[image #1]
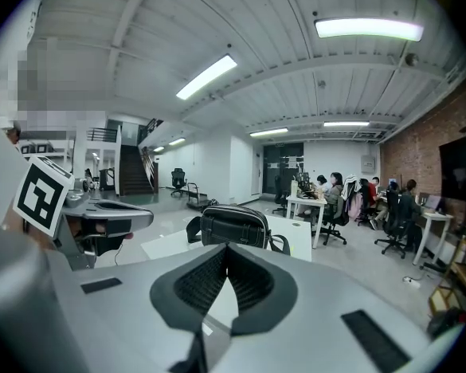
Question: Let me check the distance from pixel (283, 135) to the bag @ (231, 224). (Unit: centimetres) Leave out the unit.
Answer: 473

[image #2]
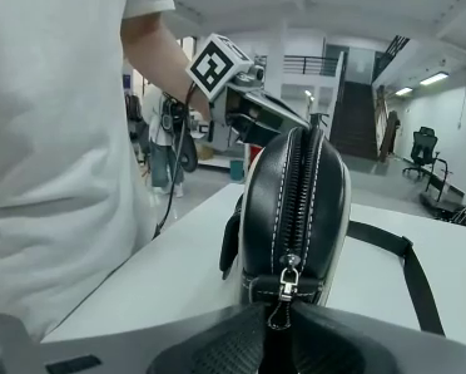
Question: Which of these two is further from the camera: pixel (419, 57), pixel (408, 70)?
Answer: pixel (408, 70)

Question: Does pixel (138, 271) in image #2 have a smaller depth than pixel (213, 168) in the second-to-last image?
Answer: Yes.

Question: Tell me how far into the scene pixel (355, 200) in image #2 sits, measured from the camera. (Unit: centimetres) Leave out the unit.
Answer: 236

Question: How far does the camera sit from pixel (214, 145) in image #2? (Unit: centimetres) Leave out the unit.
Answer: 34

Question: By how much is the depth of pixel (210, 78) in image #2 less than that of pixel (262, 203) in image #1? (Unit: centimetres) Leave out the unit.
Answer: 434

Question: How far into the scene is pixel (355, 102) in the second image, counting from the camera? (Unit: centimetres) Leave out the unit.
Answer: 509

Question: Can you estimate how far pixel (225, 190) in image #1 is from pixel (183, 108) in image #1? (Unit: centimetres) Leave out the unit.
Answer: 269

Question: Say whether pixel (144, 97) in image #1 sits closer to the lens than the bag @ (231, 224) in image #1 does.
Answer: No.

